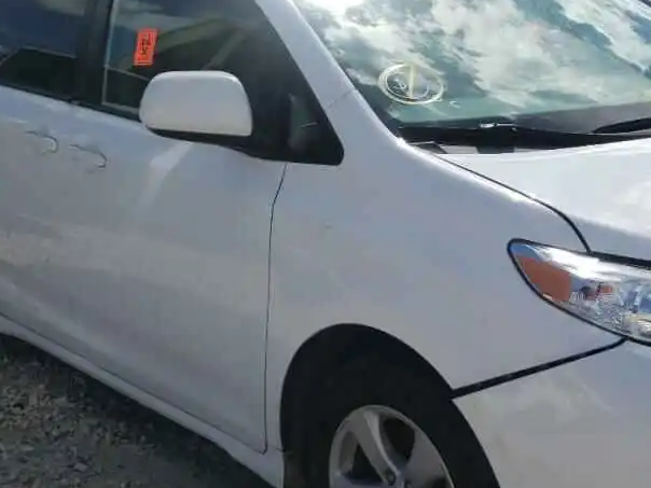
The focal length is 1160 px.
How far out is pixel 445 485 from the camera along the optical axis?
8.93 feet

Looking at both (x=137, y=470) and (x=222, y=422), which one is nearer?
(x=222, y=422)

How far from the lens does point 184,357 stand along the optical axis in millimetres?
3461

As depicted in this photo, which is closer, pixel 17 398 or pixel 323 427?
pixel 323 427

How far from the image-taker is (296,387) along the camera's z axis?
9.90 ft

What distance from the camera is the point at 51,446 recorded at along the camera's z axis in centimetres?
419

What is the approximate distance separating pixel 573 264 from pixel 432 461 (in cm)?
63

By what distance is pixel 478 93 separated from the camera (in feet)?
9.98

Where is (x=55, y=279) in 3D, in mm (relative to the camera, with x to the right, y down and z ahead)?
(-920, 127, 4129)

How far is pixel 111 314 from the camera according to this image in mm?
3805

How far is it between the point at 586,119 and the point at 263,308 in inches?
38.4

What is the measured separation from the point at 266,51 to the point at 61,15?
1271 millimetres

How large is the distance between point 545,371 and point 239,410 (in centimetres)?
116

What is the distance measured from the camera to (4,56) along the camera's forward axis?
4538 mm

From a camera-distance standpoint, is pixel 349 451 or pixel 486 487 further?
pixel 349 451

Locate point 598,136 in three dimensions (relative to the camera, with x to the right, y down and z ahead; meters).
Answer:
(0.69, -0.27, 2.90)

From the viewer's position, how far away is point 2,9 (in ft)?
15.2

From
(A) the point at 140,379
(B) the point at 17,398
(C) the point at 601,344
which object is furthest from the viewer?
(B) the point at 17,398

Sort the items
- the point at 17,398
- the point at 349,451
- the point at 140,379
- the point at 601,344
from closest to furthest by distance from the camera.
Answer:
the point at 601,344, the point at 349,451, the point at 140,379, the point at 17,398

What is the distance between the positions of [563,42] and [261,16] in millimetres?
885

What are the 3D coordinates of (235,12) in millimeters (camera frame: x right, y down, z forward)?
(-243, -637, 3319)

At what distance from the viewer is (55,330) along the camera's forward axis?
13.9ft

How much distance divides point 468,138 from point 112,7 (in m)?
1.54
